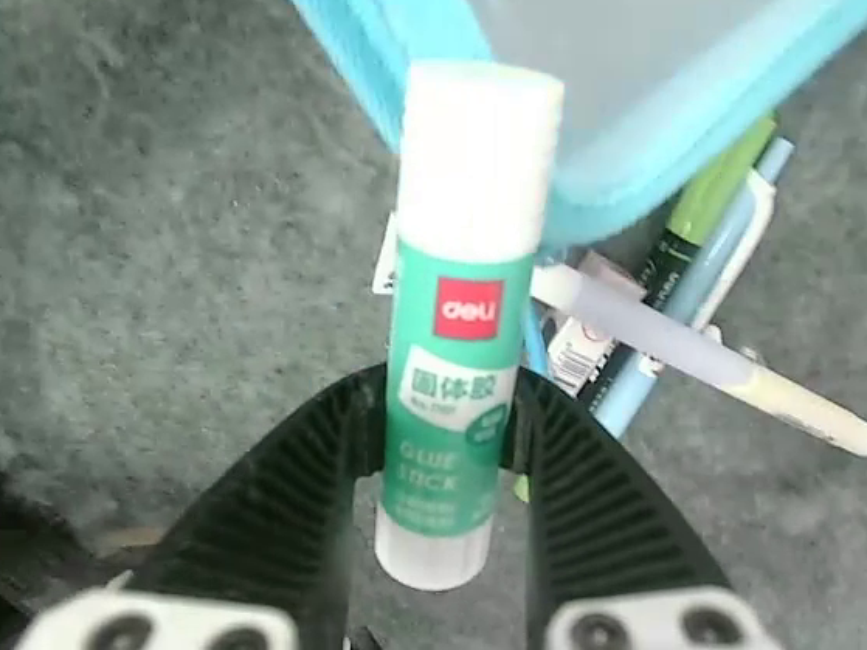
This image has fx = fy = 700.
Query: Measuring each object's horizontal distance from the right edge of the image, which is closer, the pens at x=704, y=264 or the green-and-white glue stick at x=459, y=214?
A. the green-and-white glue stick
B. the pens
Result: B. the pens
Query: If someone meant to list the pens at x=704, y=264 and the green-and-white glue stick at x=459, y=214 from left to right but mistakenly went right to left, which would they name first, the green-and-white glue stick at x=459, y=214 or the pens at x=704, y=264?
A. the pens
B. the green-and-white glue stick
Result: A. the pens
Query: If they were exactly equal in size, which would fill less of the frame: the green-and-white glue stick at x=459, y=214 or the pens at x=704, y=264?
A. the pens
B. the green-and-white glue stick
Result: A. the pens
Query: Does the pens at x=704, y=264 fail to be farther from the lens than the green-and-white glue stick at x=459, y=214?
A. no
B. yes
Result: A. no
